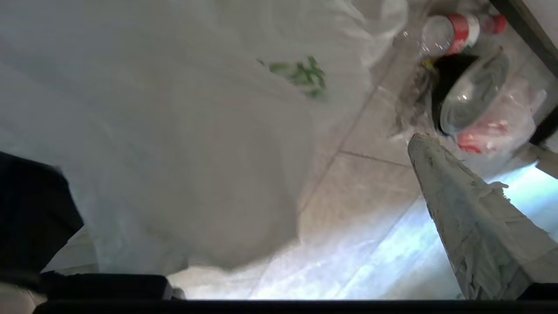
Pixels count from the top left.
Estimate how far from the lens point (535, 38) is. 0.587 meters or so.
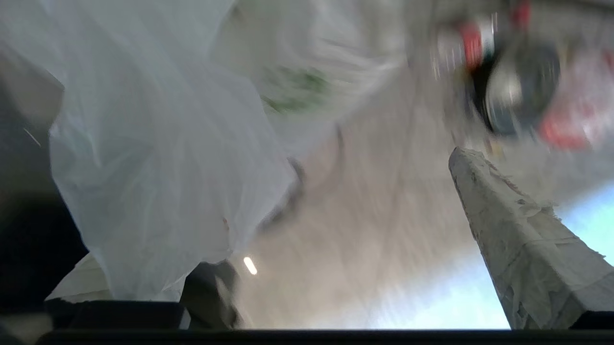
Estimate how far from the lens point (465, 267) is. 0.791 meters or so.
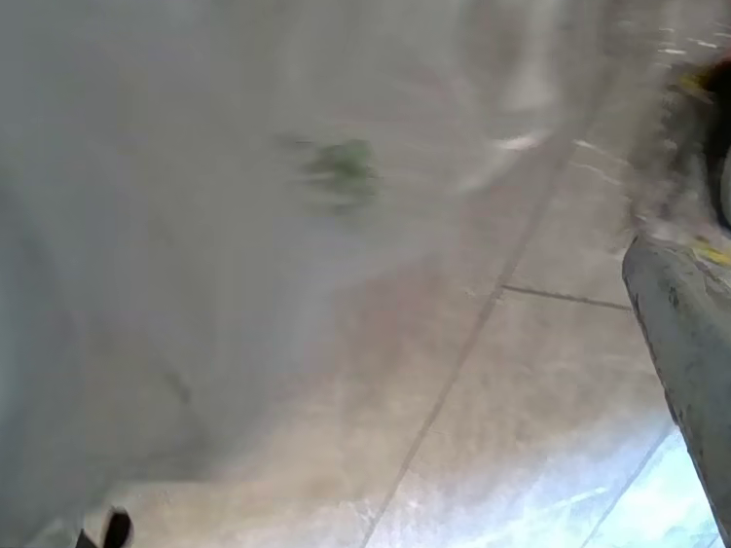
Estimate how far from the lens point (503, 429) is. 0.743 meters or so.
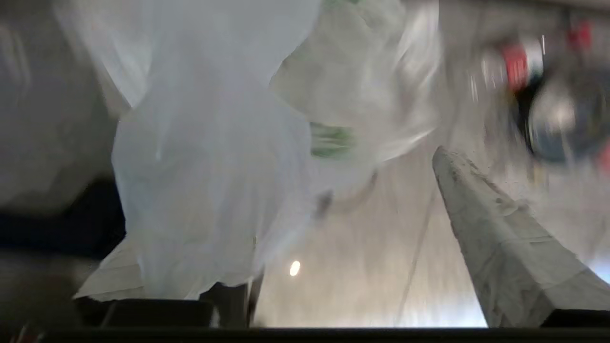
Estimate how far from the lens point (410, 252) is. 0.665 meters or so.
